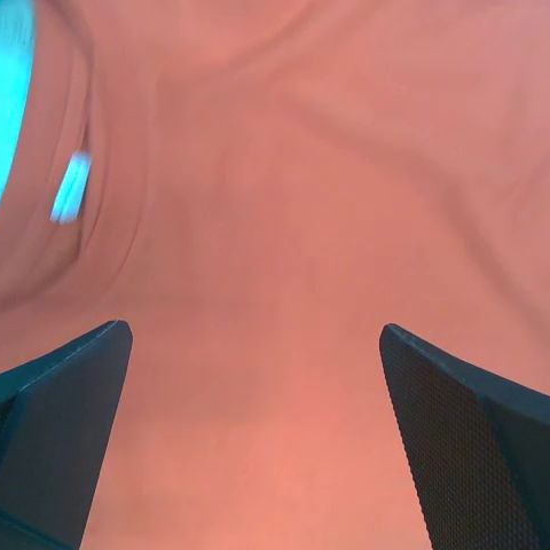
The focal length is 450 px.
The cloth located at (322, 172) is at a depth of 26.3 cm.
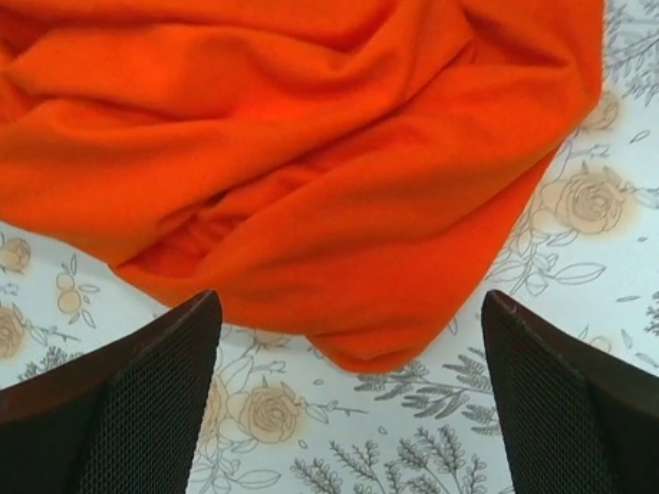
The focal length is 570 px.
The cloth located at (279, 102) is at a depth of 22.6 cm.
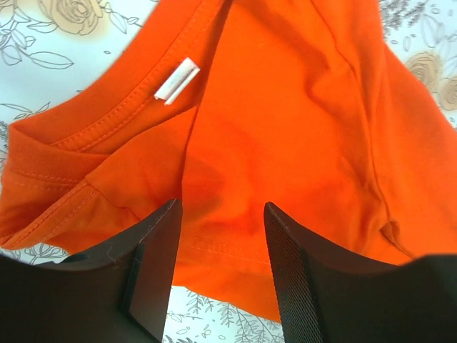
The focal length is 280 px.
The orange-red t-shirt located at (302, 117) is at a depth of 18.8 cm.
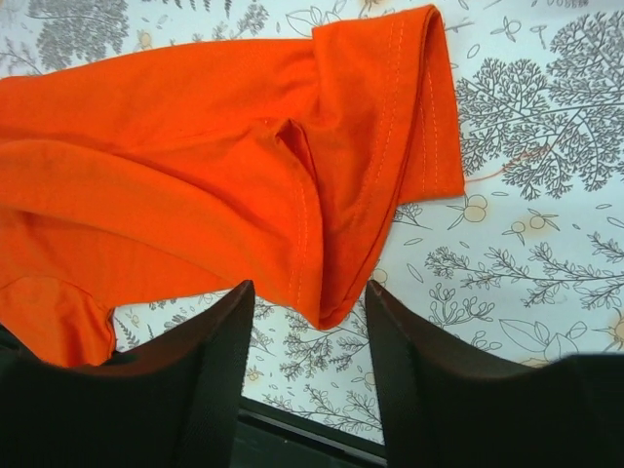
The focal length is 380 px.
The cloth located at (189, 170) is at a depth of 27.2 cm.
